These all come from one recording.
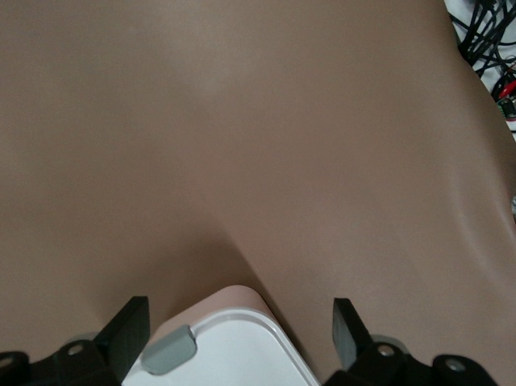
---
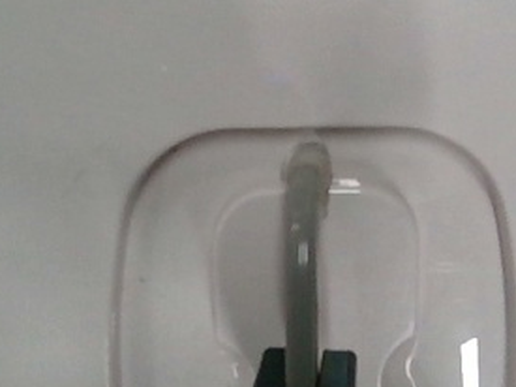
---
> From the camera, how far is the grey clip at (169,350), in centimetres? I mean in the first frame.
34.5 cm
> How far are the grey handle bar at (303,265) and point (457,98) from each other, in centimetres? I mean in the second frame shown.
5.1 cm
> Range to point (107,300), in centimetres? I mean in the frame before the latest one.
50.0 cm
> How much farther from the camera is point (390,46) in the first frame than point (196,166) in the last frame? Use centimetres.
29.1 cm
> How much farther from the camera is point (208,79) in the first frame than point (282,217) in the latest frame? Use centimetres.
29.4 cm
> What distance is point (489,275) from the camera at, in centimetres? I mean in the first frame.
51.3 cm
